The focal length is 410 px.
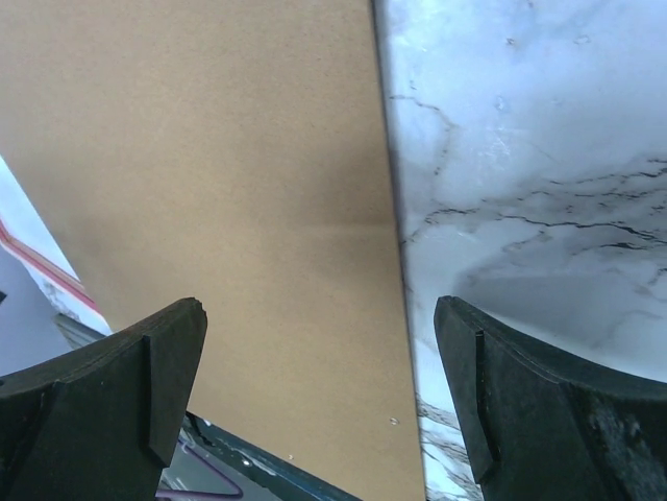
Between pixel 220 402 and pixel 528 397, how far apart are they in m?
0.334

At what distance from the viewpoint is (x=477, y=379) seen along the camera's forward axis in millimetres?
108

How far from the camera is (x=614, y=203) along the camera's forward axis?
0.106 m

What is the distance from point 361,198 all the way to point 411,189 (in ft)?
0.072

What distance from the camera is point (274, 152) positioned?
17.0 centimetres

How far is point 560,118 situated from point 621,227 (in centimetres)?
3.4

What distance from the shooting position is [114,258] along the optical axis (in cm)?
33.4

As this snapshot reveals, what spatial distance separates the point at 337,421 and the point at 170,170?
0.593 feet

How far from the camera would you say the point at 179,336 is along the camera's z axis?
125mm

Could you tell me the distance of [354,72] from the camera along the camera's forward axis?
13.1 cm

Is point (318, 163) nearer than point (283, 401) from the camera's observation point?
Yes

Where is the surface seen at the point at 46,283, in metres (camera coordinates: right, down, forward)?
(-0.418, 0.044, 0.583)

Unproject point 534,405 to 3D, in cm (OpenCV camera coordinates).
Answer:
(3.8, 2.9, 7.8)

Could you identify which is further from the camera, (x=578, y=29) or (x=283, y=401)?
(x=283, y=401)

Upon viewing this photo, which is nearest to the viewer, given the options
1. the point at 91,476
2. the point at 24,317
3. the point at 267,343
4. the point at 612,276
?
the point at 91,476

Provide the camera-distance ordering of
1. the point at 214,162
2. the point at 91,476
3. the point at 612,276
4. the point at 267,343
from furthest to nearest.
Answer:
1. the point at 267,343
2. the point at 214,162
3. the point at 612,276
4. the point at 91,476

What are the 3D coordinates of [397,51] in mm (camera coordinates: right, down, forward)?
(18, -59, 119)

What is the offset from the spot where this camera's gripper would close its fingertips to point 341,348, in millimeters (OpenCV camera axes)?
(9, 30, 66)

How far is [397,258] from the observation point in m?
0.160

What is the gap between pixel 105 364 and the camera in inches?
3.40

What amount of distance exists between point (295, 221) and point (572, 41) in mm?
122

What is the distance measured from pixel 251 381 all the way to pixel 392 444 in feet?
0.387

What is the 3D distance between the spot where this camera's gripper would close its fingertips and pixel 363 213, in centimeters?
4.0

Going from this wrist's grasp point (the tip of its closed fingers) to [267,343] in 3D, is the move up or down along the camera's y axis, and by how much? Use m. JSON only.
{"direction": "down", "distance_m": 0.038}

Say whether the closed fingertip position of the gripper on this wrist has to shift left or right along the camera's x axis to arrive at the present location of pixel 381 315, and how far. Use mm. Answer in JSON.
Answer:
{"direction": "right", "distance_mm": 26}

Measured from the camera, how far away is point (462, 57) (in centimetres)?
11.0
